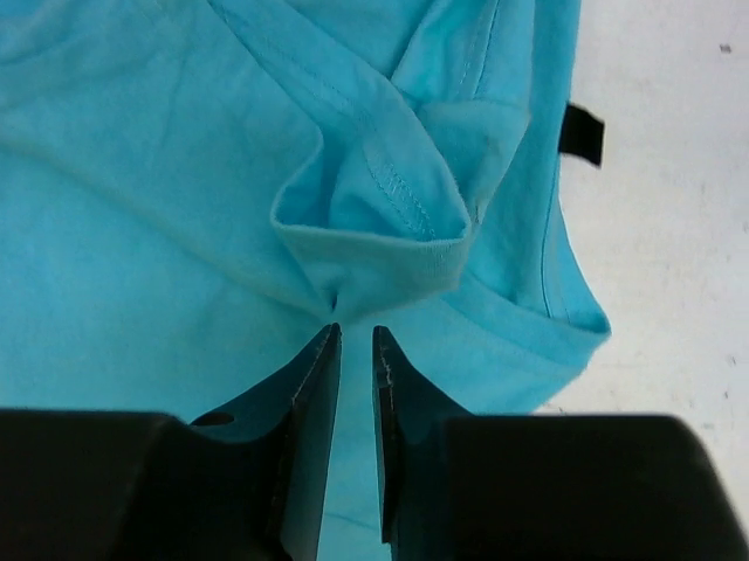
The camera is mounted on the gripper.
To keep the black tag near (581, 139) in the shot while discarding one half, right or left, which half goes? -> left
Nudging the teal cloth near (235, 175) so it sits nearer the image's vertical centre line means moving it which way, right or left? -> right
If this photo were rotated 180 degrees, would the teal cloth near (235, 175) end up left of centre? -> no
